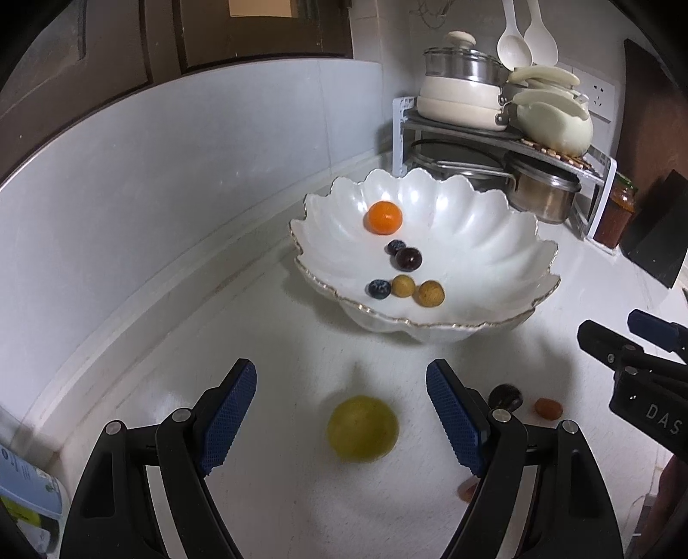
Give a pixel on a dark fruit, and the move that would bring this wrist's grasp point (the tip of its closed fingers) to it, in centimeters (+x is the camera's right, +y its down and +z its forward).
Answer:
(505, 397), offset (12.4, 4.4, 2.8)

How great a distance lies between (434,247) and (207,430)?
309 mm

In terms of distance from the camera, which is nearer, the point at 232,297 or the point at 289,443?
the point at 289,443

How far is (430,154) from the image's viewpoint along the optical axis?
516 mm

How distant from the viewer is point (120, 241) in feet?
0.61

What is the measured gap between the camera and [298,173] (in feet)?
1.14

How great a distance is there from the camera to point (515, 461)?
0.156ft

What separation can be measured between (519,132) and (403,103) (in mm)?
223

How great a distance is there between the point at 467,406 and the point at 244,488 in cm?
17.1

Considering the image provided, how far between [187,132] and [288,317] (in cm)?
22.0

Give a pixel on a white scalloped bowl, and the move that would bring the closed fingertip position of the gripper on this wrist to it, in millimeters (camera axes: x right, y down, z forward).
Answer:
(473, 241), offset (172, -100, 179)

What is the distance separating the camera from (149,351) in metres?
0.23

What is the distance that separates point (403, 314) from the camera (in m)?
0.24

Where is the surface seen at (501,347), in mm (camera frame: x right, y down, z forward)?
(151, 53, 212)

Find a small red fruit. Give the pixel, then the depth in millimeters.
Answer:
(548, 408), 151 millimeters

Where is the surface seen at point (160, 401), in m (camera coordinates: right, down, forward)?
(-0.173, 0.105, 0.194)

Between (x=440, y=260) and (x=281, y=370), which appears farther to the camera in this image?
(x=440, y=260)

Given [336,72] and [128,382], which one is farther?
[336,72]

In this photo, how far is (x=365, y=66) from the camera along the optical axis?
337 millimetres

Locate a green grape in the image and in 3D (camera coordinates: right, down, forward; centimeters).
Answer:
[362, 428], at (1.2, 8.1, 14.1)

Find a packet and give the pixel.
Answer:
[26, 494]

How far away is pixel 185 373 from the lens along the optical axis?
21.7cm
